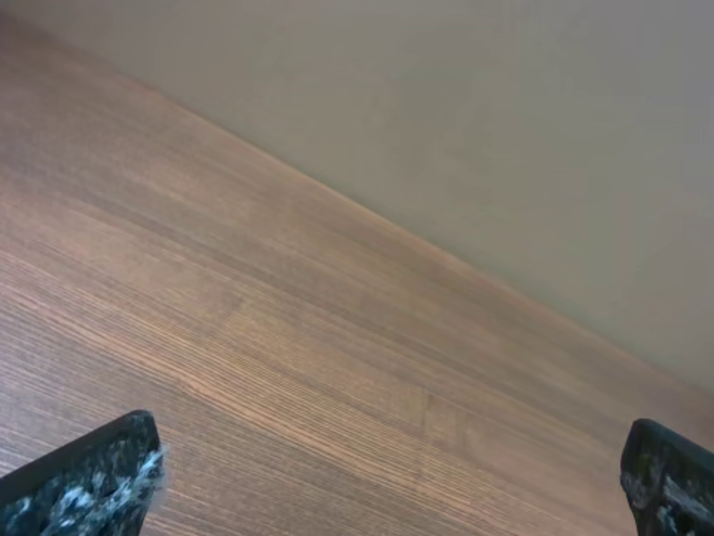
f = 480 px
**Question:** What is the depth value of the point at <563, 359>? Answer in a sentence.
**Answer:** The distance from the camera to the point at <563, 359> is 21 inches.

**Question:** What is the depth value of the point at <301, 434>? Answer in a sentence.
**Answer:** The distance from the camera to the point at <301, 434> is 12 inches.

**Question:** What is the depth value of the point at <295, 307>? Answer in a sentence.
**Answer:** The distance from the camera to the point at <295, 307> is 16 inches.

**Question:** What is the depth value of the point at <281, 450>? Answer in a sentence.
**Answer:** The distance from the camera to the point at <281, 450> is 11 inches.

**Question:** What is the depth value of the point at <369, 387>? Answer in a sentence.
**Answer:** The distance from the camera to the point at <369, 387> is 14 inches.

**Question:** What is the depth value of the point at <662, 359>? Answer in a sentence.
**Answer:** The distance from the camera to the point at <662, 359> is 26 inches.

